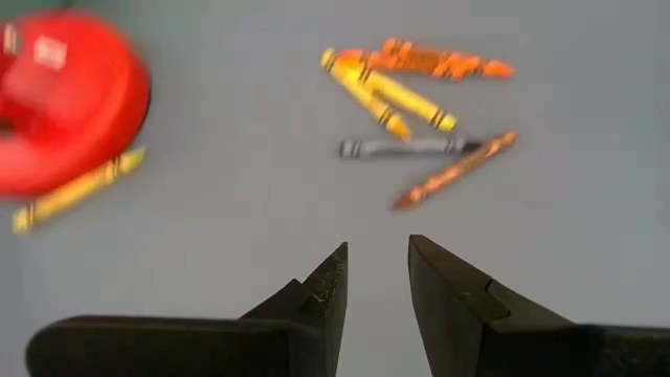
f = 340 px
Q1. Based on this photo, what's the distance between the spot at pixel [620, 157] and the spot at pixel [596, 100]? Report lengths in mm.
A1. 42 millimeters.

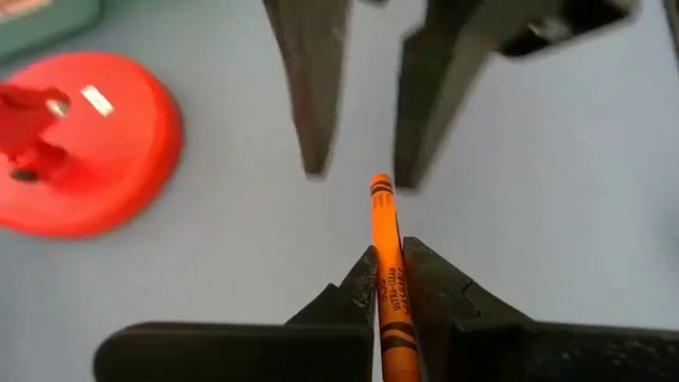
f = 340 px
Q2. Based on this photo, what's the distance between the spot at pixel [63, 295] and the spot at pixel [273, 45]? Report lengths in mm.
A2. 244 millimeters.

